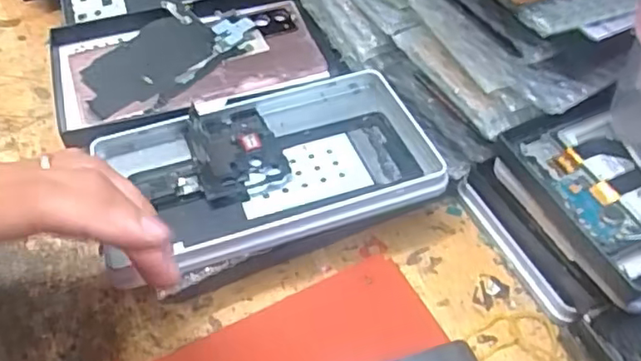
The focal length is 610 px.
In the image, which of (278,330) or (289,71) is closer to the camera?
(278,330)

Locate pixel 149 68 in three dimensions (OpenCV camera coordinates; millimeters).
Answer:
(-113, -74, 396)

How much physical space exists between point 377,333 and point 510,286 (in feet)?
0.257

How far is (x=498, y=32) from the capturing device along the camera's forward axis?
29.4 cm

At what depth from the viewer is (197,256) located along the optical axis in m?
0.296

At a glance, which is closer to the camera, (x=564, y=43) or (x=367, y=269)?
(x=564, y=43)

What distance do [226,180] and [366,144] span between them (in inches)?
3.31

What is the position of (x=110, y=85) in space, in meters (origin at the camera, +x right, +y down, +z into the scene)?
(-0.136, -0.062, 0.388)

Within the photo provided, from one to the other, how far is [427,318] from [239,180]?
4.83 inches

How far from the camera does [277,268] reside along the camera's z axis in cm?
33.6

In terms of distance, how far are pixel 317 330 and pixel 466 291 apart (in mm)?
84

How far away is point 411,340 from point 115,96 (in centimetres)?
23.3

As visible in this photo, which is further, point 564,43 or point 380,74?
point 380,74

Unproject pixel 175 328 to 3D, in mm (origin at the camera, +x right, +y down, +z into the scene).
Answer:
(-76, 77, 314)

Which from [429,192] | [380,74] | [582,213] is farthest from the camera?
[380,74]

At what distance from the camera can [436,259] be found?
34.1 centimetres

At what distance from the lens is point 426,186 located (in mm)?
319

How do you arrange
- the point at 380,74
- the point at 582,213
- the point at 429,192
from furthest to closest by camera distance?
1. the point at 380,74
2. the point at 429,192
3. the point at 582,213

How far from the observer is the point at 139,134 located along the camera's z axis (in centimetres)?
35.6

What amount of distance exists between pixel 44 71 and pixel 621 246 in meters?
0.381

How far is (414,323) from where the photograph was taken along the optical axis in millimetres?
313

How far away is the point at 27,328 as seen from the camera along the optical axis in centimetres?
30.7

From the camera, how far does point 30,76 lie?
0.424 m
